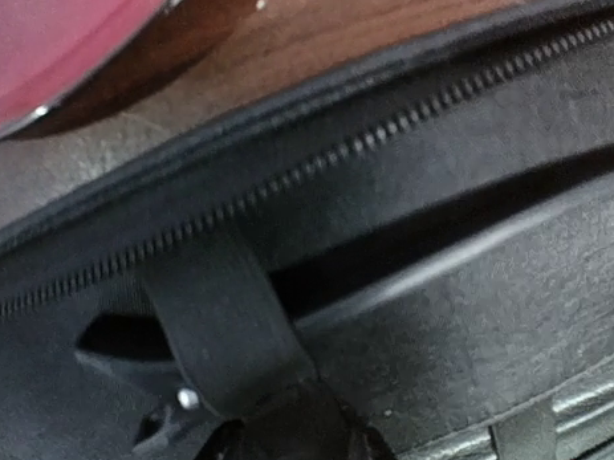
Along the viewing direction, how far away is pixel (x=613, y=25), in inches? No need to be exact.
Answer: It's about 3 inches away.
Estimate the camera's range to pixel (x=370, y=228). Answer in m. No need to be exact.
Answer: Close to 0.09 metres.
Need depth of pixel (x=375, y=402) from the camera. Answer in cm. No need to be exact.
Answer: 10 centimetres or so.
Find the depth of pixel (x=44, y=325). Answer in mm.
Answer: Maybe 97 millimetres.
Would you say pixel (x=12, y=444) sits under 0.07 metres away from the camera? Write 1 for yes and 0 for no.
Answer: 0
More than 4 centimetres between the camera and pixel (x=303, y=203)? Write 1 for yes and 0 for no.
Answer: 1
